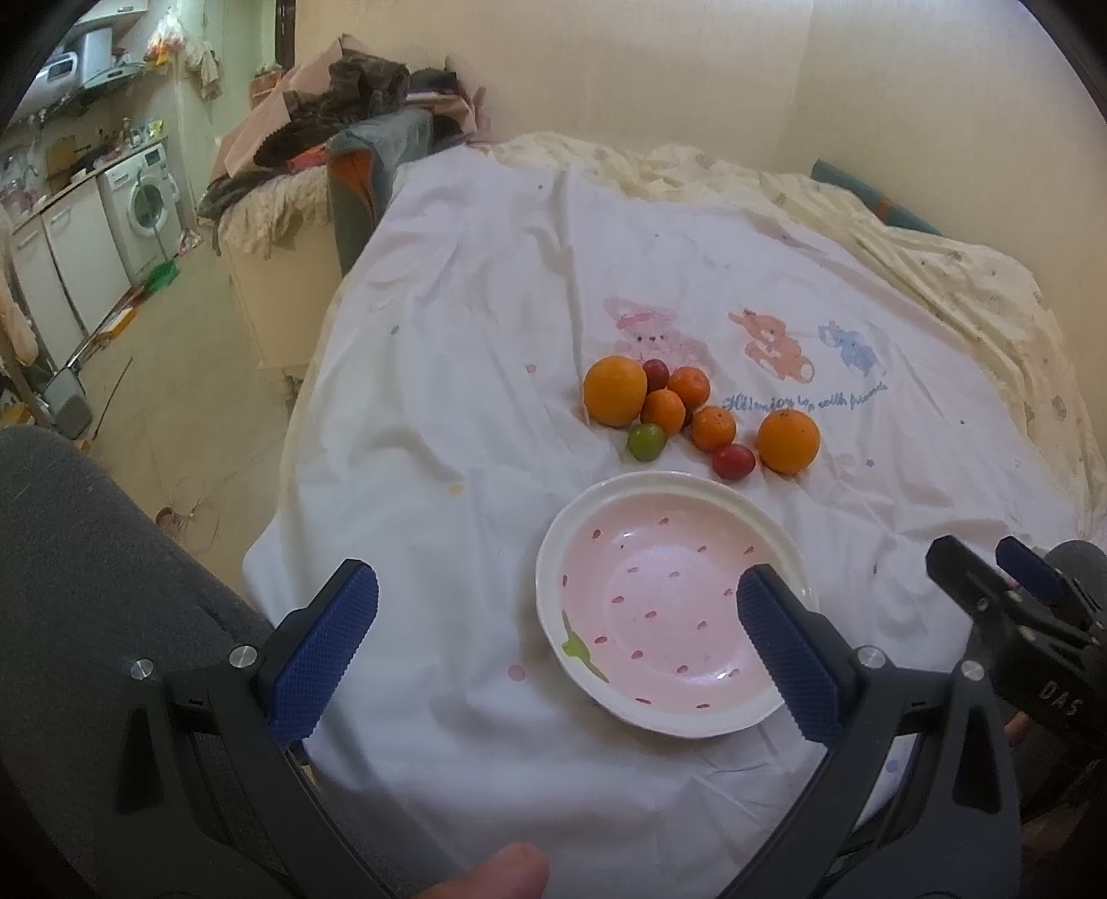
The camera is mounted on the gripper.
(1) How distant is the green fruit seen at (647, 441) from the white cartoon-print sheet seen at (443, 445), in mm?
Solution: 164 mm.
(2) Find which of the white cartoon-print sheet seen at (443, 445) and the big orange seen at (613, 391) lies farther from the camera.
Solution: The big orange.
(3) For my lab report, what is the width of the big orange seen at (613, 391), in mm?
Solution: 54 mm.
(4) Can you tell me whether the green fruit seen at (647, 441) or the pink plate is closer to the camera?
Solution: The pink plate.
